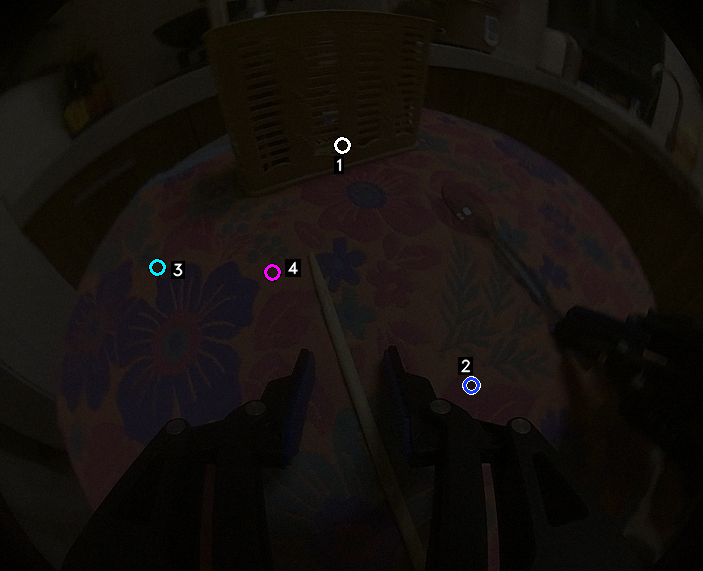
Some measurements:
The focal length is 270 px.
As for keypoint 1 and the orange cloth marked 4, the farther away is keypoint 1.
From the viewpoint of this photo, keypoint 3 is 0.167 m away.
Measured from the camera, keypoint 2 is 0.121 m away.
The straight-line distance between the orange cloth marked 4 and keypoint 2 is 0.131 m.
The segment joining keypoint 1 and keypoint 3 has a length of 0.182 m.
